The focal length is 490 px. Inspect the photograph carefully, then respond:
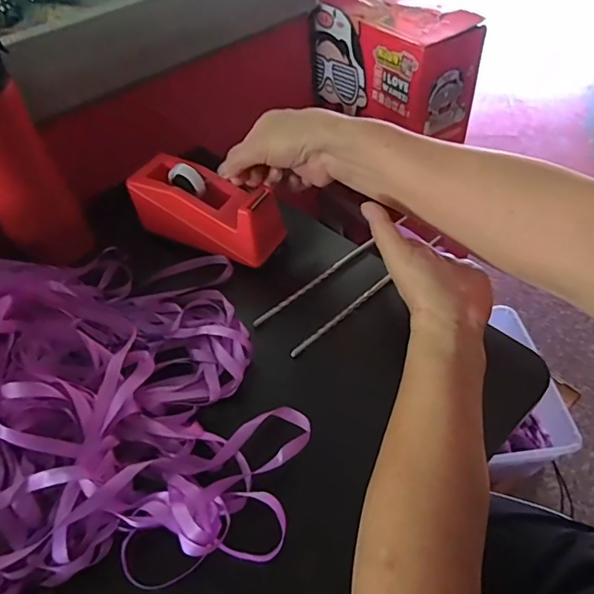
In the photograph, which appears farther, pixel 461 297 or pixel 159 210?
pixel 159 210

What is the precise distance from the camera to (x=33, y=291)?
0.41 m

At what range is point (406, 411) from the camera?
0.31 metres

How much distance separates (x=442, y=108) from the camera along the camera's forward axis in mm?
623

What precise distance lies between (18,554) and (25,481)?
0.04 metres

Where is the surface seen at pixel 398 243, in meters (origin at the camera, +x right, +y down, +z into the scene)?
(0.076, -0.039, 0.362)

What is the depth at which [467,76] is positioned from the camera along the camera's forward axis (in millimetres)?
613

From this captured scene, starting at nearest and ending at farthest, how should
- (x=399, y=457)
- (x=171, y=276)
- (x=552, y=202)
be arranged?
(x=399, y=457) < (x=552, y=202) < (x=171, y=276)

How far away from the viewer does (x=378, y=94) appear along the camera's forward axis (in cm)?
64.9

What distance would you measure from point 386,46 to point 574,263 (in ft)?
1.30

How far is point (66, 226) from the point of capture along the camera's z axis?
1.697 feet

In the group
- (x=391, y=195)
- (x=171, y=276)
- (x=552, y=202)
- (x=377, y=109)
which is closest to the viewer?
(x=552, y=202)

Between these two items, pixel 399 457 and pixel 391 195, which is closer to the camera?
pixel 399 457

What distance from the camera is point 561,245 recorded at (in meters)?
0.33

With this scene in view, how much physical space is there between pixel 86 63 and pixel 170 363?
0.38 meters

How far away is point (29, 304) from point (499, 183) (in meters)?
0.38

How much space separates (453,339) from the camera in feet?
1.10

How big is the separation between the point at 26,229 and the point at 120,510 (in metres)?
0.31

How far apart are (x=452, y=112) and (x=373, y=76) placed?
0.364ft

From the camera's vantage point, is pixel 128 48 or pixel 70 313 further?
pixel 128 48

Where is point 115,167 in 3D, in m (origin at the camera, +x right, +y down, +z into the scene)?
(-0.203, -0.144, 0.573)

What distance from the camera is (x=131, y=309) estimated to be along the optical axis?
465mm

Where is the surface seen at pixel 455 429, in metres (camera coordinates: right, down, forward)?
(0.101, 0.084, 0.297)
